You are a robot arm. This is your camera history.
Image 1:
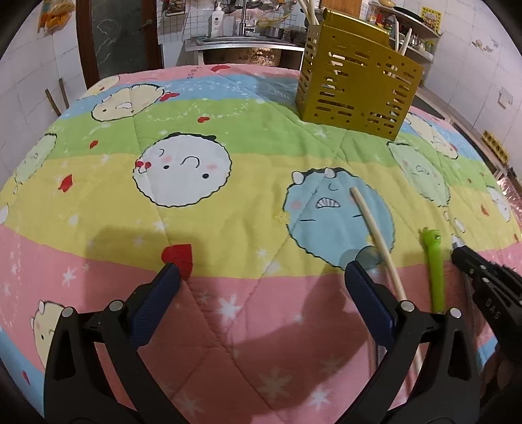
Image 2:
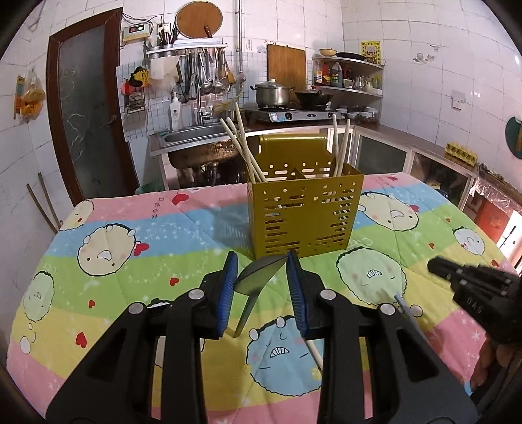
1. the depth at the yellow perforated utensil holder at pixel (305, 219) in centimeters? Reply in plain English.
Looks like 25.8 cm.
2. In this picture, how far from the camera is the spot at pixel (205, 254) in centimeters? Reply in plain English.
Its depth is about 29.4 cm.
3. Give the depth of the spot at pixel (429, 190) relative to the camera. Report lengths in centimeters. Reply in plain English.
Approximately 42.4 cm.
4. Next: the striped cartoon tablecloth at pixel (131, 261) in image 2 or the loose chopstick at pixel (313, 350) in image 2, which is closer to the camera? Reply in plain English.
The loose chopstick is in front.
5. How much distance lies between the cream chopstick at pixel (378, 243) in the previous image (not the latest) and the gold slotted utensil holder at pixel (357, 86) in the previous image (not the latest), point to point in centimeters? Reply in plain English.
roughly 18.4 cm
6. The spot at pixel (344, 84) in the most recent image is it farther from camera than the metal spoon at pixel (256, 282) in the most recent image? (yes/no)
Yes.
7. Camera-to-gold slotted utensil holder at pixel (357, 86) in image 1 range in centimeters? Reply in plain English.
It's about 19.1 cm away.
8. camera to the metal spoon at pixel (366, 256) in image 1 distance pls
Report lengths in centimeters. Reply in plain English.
12.8 cm, roughly.
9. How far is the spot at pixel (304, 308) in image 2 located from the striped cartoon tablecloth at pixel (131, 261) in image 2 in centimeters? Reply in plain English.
Somewhere around 31.0 cm.
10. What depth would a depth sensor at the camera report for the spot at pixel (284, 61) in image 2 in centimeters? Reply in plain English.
145.4 cm, roughly.
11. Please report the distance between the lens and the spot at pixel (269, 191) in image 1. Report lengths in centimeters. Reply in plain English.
It's 15.7 cm away.
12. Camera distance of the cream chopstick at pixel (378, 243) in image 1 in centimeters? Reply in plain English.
That's 13.3 cm.
